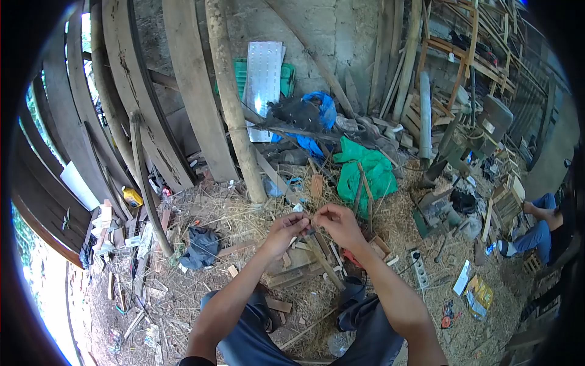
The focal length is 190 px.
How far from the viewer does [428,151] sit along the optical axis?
0.98 m

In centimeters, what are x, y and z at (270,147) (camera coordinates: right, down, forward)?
(-18.6, -25.7, 116.8)

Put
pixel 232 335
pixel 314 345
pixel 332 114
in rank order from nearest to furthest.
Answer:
pixel 232 335 < pixel 314 345 < pixel 332 114

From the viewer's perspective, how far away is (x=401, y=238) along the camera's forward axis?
0.82 m

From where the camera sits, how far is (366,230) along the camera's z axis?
0.84 m

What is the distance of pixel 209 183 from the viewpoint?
1.13 m

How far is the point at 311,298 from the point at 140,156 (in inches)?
42.18

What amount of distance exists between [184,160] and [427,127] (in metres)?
1.62

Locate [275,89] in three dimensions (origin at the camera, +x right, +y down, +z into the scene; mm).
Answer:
(-153, -619, 1060)

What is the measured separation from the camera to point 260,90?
1044mm

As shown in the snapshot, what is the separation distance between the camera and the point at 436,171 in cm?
76.0

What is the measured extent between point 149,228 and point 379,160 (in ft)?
4.69

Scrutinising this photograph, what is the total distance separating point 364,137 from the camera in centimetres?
122.4

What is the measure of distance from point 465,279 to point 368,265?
969 mm

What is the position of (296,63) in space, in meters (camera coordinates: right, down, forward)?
(-0.021, -0.885, 1.122)

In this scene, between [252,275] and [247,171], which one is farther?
[247,171]

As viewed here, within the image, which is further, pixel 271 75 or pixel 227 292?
pixel 271 75

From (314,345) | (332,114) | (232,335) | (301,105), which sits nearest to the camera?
(232,335)

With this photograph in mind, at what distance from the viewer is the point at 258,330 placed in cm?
35.9

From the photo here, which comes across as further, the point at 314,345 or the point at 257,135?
the point at 257,135

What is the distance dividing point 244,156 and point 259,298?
2.117ft

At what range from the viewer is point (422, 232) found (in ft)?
2.62

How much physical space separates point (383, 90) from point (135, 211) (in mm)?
2134
